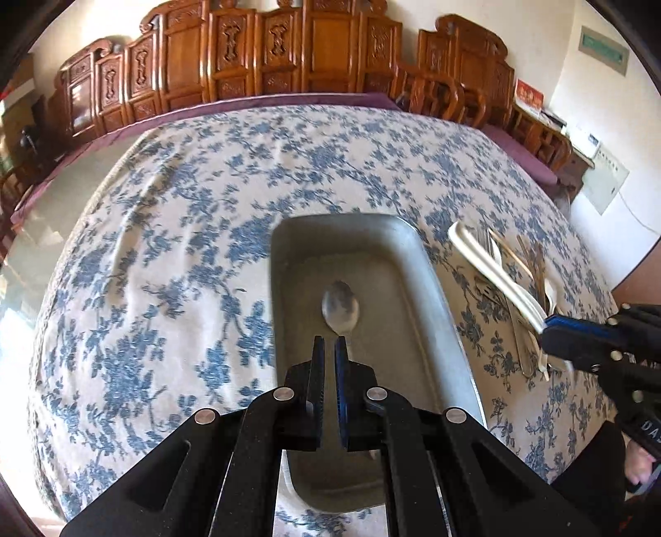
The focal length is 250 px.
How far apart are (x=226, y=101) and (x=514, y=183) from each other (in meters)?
1.164

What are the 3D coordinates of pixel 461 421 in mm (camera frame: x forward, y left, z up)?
(62, -41, -43)

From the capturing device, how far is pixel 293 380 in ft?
0.303

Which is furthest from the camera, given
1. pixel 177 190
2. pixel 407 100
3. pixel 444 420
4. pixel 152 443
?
pixel 407 100

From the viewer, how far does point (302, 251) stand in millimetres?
231

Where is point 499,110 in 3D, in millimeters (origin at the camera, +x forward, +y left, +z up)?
(1046, -1056, 1063)

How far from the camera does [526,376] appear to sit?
0.627 feet

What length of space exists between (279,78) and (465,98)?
82.7 centimetres

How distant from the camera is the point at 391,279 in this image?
0.241 meters

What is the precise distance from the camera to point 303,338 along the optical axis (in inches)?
7.96

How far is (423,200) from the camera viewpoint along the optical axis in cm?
32.5

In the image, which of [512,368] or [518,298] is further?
[518,298]

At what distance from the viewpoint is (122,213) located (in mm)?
271

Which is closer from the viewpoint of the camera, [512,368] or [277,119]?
[512,368]

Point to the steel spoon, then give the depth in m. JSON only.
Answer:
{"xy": [341, 308], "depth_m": 0.215}

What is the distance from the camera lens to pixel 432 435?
2.58 inches

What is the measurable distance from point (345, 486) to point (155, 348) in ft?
0.628

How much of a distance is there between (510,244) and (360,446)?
35.9 centimetres
